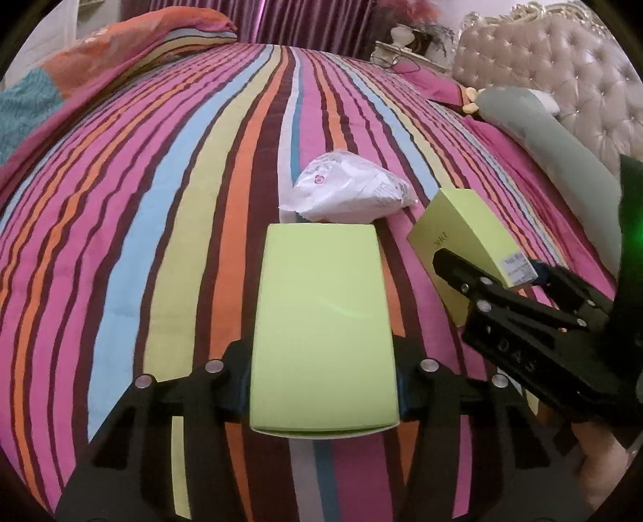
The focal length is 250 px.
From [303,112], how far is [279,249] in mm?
279

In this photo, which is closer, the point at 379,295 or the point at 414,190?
the point at 379,295

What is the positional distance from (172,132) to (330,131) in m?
0.190

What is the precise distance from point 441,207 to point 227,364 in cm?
15.6

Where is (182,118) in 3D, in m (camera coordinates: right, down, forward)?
(-0.174, -0.179, 0.236)

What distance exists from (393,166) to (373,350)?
9.38 inches

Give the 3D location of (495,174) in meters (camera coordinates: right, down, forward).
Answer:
(0.346, -0.172, 0.378)

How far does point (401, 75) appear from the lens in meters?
0.822

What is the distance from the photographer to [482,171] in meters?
0.356

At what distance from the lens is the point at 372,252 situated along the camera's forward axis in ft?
0.324

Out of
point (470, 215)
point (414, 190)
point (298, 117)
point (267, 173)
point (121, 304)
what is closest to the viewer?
point (121, 304)

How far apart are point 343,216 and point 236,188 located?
0.308ft

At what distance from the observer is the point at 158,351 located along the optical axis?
0.344ft

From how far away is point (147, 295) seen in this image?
120 millimetres

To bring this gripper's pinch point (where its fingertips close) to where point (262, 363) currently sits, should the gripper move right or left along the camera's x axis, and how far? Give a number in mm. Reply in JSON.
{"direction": "left", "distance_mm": 19}

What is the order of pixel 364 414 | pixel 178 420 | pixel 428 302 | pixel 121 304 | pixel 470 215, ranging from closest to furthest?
1. pixel 364 414
2. pixel 178 420
3. pixel 121 304
4. pixel 470 215
5. pixel 428 302

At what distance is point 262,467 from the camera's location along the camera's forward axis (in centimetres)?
8.6

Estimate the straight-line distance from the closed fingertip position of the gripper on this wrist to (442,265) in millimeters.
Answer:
81

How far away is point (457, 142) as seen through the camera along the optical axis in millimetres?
407

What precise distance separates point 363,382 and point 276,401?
0.091ft

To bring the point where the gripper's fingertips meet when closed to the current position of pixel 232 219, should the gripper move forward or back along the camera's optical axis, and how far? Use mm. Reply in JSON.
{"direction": "forward", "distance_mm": 35}

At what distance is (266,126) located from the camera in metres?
0.251

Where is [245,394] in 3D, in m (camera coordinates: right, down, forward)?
(-0.024, 0.043, 0.068)

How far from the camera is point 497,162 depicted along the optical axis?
0.439m

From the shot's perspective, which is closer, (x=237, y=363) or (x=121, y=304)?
(x=237, y=363)

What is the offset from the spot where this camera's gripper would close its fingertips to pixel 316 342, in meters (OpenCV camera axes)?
(-0.001, -0.008, -0.053)

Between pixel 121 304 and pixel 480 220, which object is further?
pixel 480 220
